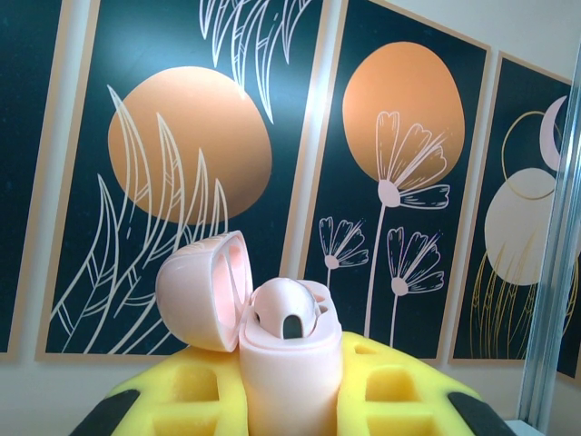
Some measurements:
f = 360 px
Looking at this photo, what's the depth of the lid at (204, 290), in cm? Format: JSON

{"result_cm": 6.7}

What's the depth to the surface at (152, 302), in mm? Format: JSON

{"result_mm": 514}

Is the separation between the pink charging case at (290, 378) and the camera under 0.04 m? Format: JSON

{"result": false}

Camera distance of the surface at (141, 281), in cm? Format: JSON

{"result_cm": 50.7}

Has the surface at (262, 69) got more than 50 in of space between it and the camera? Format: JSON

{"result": false}

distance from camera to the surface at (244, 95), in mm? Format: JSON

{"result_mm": 540}

